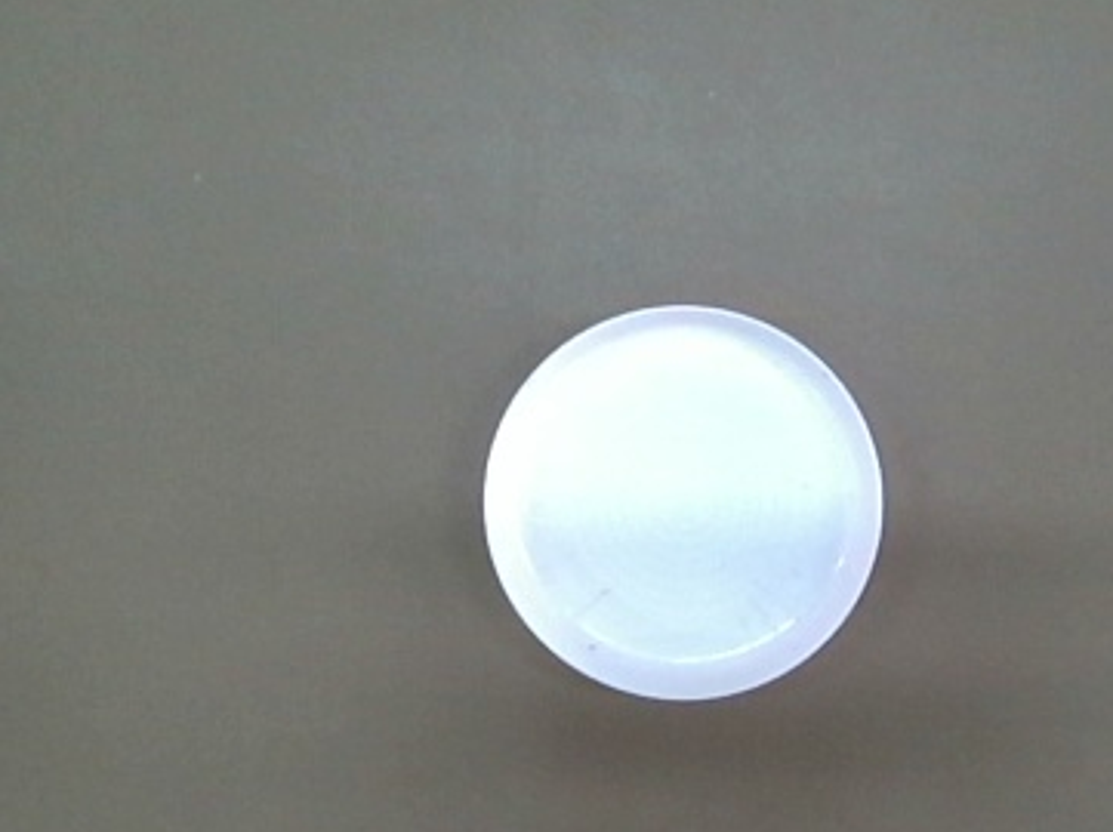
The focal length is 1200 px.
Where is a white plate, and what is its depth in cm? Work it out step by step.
Pixel: (679, 469)
Opposite edges: (485, 502), (880, 502)
Size in the image = 880 − 485 = 395 px
Actual size ≈ 18.4 cm
Distance from the camera = focal length × actual size ÷ size in the image = 1200 × 18.4 ÷ 395 = 55.9 cm
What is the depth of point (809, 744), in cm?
58.8
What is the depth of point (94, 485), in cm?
57.3
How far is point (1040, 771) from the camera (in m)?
0.588
